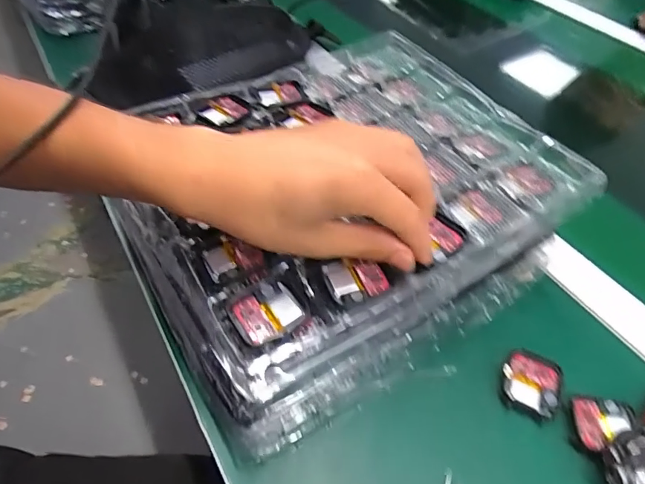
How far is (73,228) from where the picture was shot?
138.5cm

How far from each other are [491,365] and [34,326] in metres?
1.12

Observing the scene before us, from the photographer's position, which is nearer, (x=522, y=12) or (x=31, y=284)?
(x=522, y=12)

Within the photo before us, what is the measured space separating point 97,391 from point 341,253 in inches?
38.53

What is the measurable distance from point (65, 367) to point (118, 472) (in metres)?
0.73

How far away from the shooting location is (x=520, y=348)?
33.7 cm

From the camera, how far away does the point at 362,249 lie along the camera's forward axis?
0.874 ft

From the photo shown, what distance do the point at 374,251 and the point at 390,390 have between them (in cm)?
12.1

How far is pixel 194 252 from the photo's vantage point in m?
0.30

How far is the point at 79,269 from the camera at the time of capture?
1.24 meters

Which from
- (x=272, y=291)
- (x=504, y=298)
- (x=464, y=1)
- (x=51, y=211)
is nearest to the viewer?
(x=272, y=291)

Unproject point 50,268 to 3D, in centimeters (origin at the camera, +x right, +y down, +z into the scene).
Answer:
(-72.9, 7.1, 124.0)

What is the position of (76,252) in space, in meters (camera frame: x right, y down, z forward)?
(-0.669, 0.027, 1.262)

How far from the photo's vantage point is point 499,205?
33.7 centimetres

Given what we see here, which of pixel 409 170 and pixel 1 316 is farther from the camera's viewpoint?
pixel 1 316

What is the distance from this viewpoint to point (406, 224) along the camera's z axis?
24.8 cm

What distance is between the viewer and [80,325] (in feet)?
3.66

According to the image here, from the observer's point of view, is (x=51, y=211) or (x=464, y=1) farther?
(x=51, y=211)

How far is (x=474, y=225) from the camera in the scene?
0.33 m

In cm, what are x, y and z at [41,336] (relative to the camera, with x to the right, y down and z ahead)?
(-66.3, 22.3, 109.2)

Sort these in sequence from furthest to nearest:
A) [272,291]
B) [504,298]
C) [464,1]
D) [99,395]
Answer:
1. [99,395]
2. [464,1]
3. [504,298]
4. [272,291]

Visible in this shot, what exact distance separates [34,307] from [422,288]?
115.1 centimetres

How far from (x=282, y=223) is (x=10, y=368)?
1083 mm
